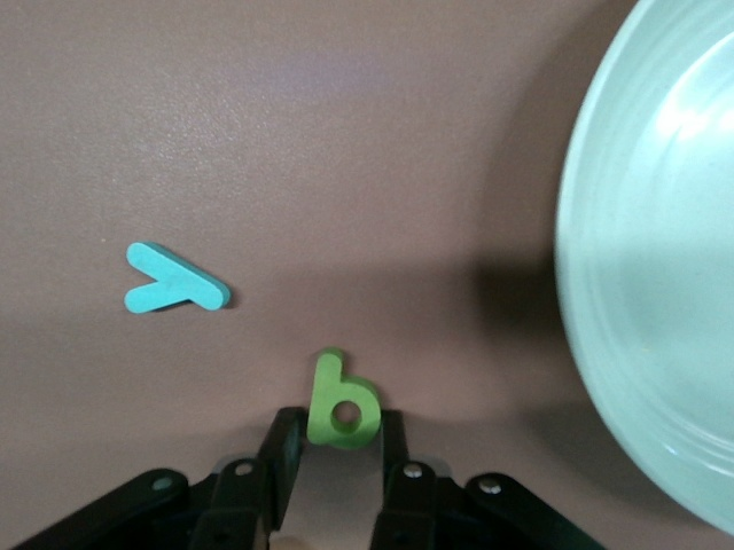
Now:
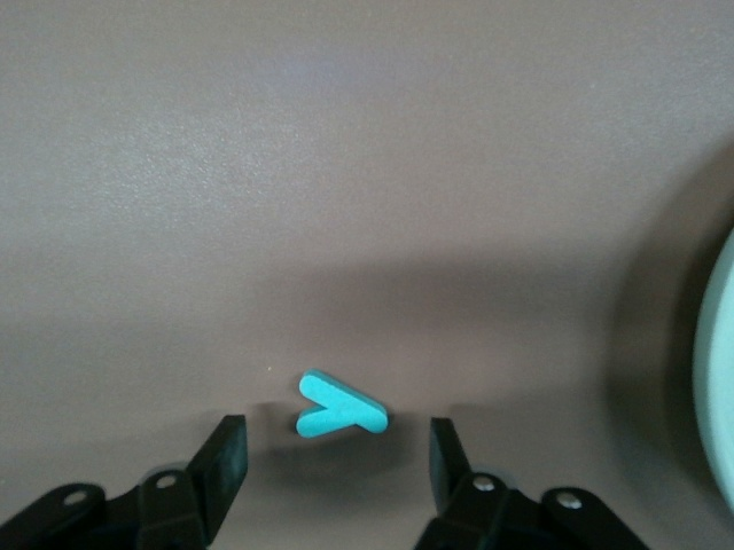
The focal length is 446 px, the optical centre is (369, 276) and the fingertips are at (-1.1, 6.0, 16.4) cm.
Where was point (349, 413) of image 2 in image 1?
[181, 287]
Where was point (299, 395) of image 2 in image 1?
[128, 266]
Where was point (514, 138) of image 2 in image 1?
out of view
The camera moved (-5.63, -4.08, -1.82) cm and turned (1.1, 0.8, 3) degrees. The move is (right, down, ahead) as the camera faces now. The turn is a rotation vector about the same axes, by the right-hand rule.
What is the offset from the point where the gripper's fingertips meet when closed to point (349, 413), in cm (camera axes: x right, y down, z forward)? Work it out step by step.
Match in image 1: (181, 287)
Lens distortion: small
With the camera's turn undone = (181, 287) rotated by (-1.1, -0.8, -3) degrees = (175, 306)
Disparity in x = 175 - 349 = -174 px
Pixels from centre = 175 - 369 = -194 px
Depth = (focal length * move right - pixels from centre * move ahead) / disparity = (446 * (-5.63) - (-194) * (-1.82)) / (-174) = (-2510.98 - 353.08) / (-174) = -2864.06 / (-174) = 16.5 cm
Right of the camera = (x - centre x) * depth / focal length = (349 - 369) * 16.5 / 446 = -0.7 cm
Down from the camera = (y - centre y) * depth / focal length = (413 - 276) * 16.5 / 446 = 5.1 cm
From the fingertips = (right, down, depth) - fingertips = (-0.7, 5.1, 16.5) - (-1.1, 6.0, 16.4) = (0.4, -0.9, 0.1) cm
Would the fingertips close on that exact spot? yes
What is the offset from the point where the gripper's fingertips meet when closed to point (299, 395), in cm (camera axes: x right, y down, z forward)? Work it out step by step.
Match in image 1: (128, 266)
Lens distortion: small
With the camera's turn undone = (128, 266) rotated by (-1.1, -0.8, -3) degrees = (120, 287)
Disparity in x = 120 - 299 = -179 px
Pixels from centre = 120 - 369 = -249 px
Depth = (focal length * move right - pixels from centre * move ahead) / disparity = (446 * (-5.63) - (-249) * (-1.82)) / (-179) = (-2510.98 - 453.18) / (-179) = -2964.16 / (-179) = 16.6 cm
Right of the camera = (x - centre x) * depth / focal length = (299 - 369) * 16.6 / 446 = -2.6 cm
Down from the camera = (y - centre y) * depth / focal length = (395 - 276) * 16.6 / 446 = 4.4 cm
From the fingertips = (right, down, depth) - fingertips = (-2.6, 4.4, 16.6) - (-1.1, 6.0, 16.4) = (-1.5, -1.6, 0.2) cm
Would the fingertips close on that exact spot? maybe
